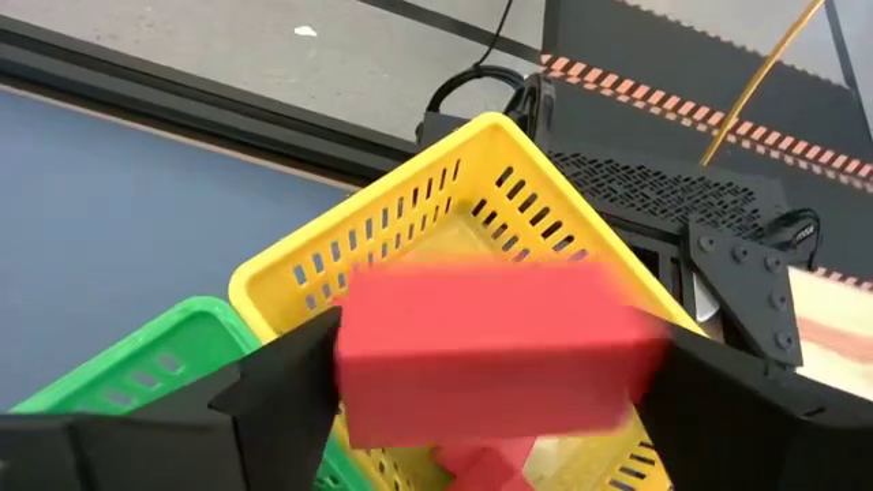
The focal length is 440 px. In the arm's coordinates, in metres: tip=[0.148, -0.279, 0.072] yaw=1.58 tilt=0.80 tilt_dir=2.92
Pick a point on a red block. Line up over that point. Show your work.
Red block: pixel (493, 349)
Going straight down, the gripper lands at: (481, 323)
Offset right in the image ≈ -0.006 m, ignoring height (the point only appears right of the landing spot because of the viewpoint)
Offset up in the image ≈ -0.011 m
Image right, in the arm's axes = (cos(yaw), sin(yaw)) = (cos(1.58), sin(1.58)) = (-0.009, 1.000)
Image up, in the arm's axes = (-sin(yaw), cos(yaw)) = (-1.000, -0.009)
Move = offset right × image right + offset up × image up = -0.006 × (-0.009, 1.000) + (-0.011) × (-1.000, -0.009) = (0.011, -0.006) m
Goal = tip + move = (0.148, -0.279) + (0.011, -0.006) = (0.159, -0.285) m
Distance to move = √(0.011² + (-0.006)²) = 0.013 m
Lined up already (within 0.02 m)? 0.013 < 0.02, so yes
